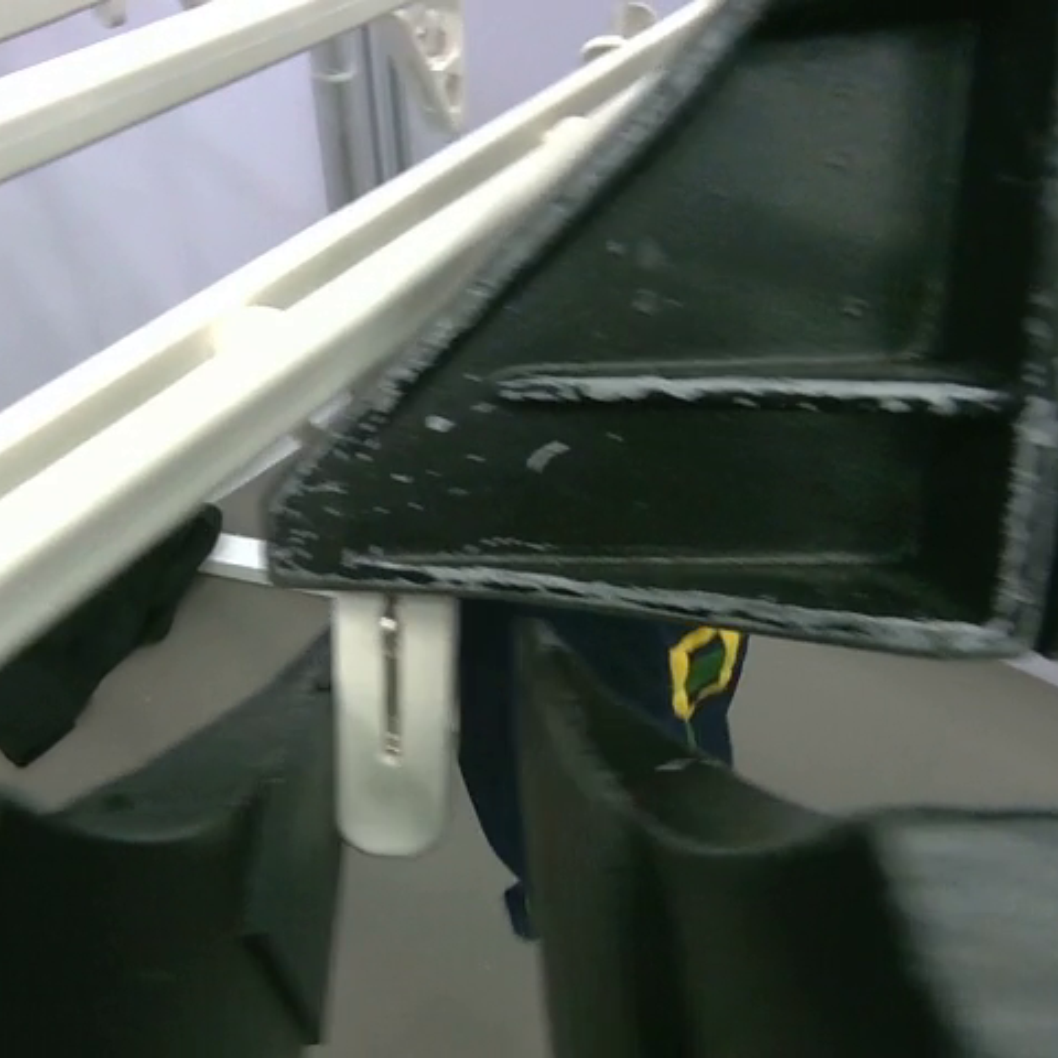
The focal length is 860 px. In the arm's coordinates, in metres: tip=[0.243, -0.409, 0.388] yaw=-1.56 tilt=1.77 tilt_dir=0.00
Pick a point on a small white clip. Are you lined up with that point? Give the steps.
Small white clip: at (395, 640)
Going straight down, the gripper lands at: (433, 641)
Gap right in the picture ≈ -0.003 m
Gap up in the picture ≈ -0.024 m
Picture right, in the arm's axes = (cos(yaw), sin(yaw)) = (cos(-1.56), sin(-1.56)) = (0.011, -1.000)
Picture up, in the arm's axes = (-sin(yaw), cos(yaw)) = (1.000, 0.011)
Move = gap right · picture right + gap up · picture up = -0.003 · (0.011, -1.000) + (-0.024) · (1.000, 0.011) = (-0.024, 0.003) m
Target = tip + move = (0.243, -0.409) + (-0.024, 0.003) = (0.219, -0.406) m
Length of the move = √((-0.024)² + 0.003²) = 0.024 m
Lined up (within 0.02 m)? 0.024 ≥ 0.02, so no
